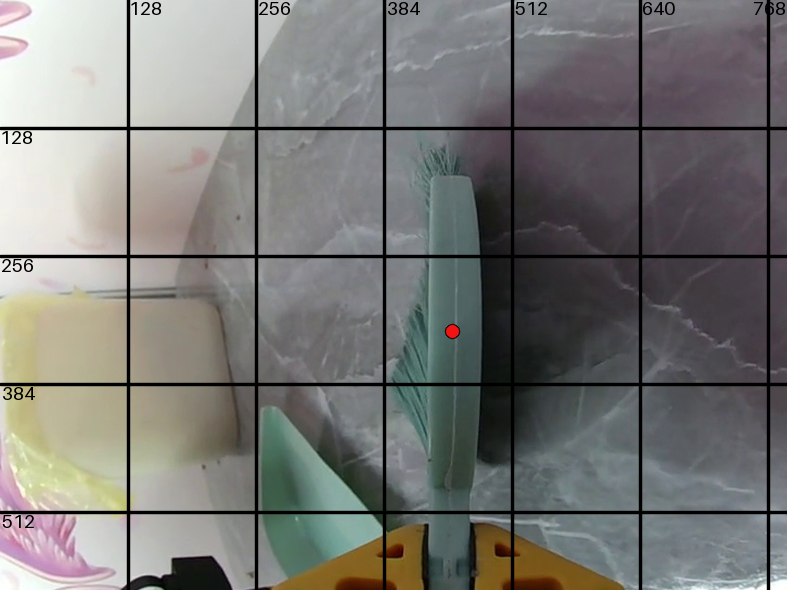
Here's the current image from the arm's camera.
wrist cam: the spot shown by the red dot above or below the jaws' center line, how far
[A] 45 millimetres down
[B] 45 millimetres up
[B] 45 millimetres up
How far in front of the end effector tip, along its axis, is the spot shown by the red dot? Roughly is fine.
13 millimetres
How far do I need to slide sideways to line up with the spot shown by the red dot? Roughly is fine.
1 millimetre left
